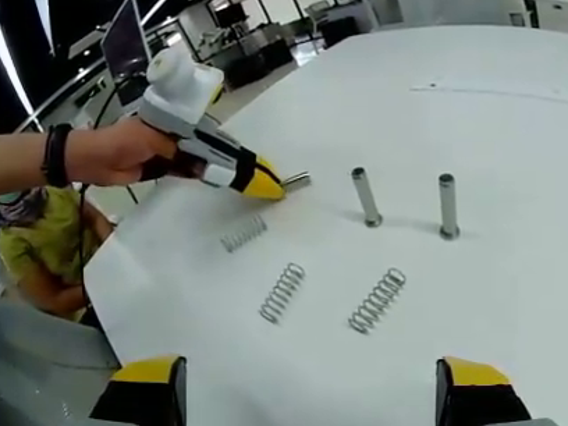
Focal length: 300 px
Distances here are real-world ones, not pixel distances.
Distance from the spot at <414, 89> to the spot at <386, 3>? A rough figure will do.
Answer: 190 cm
I need the actual distance from the spot at <497, 286> to the spot at <114, 354>, not the on-screen one. A rough figure will do.
Answer: 41 cm
Is the spot at <414, 89> in excess of 70 cm from the lens?
Answer: No
Is the gap between the camera and the spot at <409, 134> smaller than 20 cm?
Answer: No
Is the spot at <474, 330> in excess of 8.3 cm from the lens?
Answer: Yes
I'm checking: the spot at <497, 286> further than 9 cm from the camera?
Answer: Yes
Estimate how far from the lens the spot at <233, 148> is. A rough figure will do.
Answer: 33 cm
So how far away from us is the spot at <386, 3> in this picture? A rough figure will do.
Answer: 168 cm
